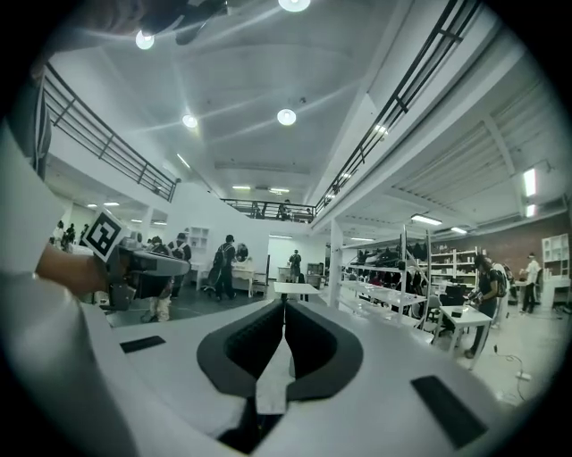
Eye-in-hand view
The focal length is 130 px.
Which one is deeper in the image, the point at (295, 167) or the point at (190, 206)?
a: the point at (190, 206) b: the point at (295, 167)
b: the point at (295, 167)

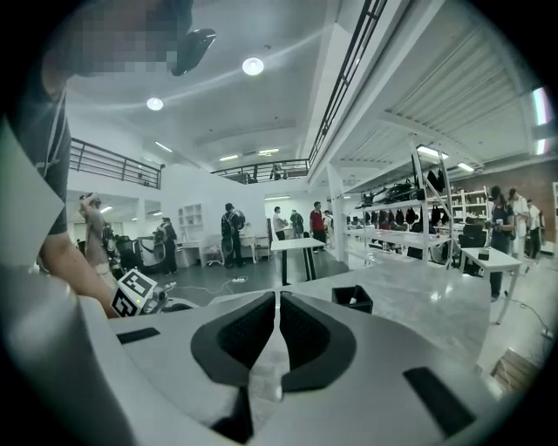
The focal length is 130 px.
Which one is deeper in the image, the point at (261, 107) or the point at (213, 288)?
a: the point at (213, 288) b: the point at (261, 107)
b: the point at (261, 107)

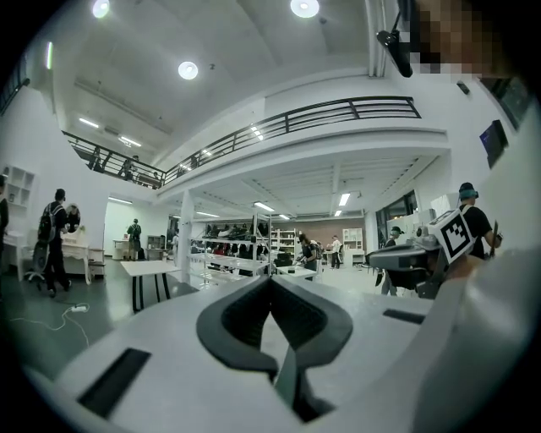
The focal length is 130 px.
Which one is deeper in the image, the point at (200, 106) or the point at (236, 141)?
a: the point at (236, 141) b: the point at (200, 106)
b: the point at (200, 106)

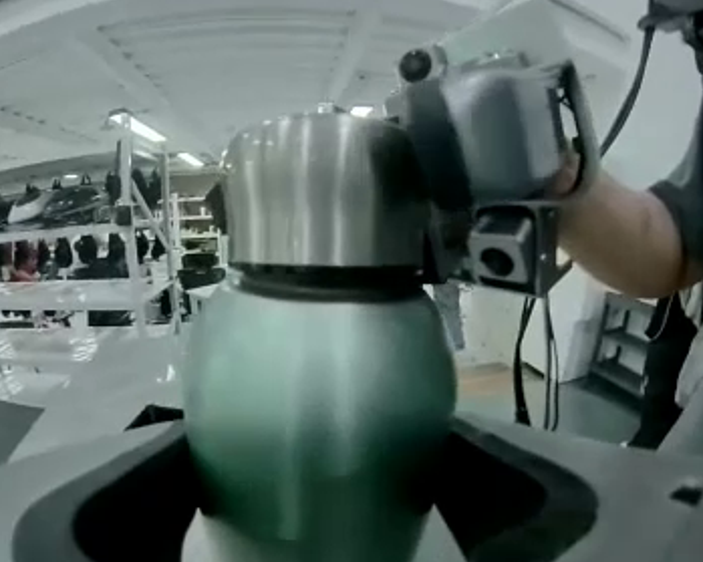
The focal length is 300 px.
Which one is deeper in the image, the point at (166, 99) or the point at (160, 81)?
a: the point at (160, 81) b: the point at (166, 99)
b: the point at (166, 99)

